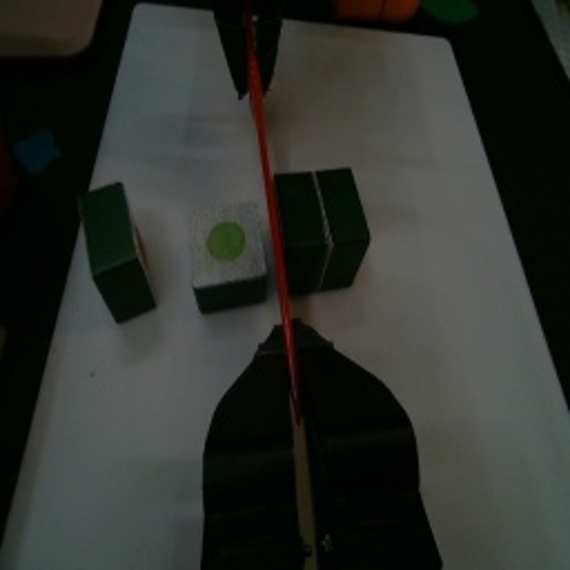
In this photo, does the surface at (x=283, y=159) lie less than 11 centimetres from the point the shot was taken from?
no

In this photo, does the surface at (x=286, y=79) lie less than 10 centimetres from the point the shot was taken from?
no

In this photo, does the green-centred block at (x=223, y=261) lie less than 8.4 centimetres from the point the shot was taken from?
no

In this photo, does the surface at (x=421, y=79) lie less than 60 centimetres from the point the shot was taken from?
yes

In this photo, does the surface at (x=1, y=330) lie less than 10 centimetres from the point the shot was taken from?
no

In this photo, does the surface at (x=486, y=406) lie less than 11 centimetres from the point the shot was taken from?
no

